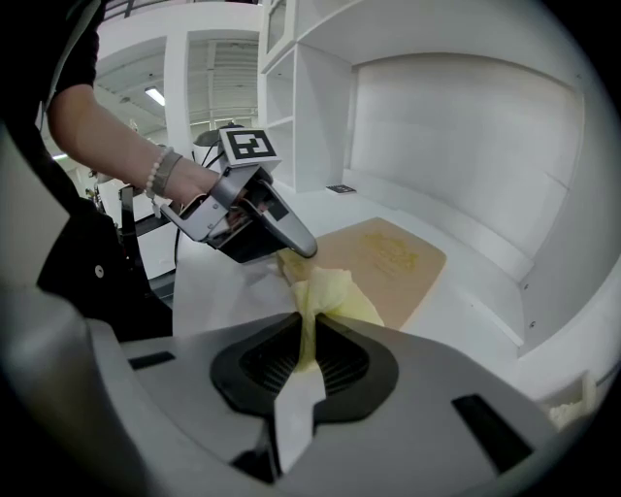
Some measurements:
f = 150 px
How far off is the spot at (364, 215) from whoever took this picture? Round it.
About 0.38 m.
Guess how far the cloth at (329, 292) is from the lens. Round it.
About 0.11 m.
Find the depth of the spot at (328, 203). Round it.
About 0.45 m.
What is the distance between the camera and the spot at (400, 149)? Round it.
About 0.38 m.
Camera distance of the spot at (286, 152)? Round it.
About 0.64 m.
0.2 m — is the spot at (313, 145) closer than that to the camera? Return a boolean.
False
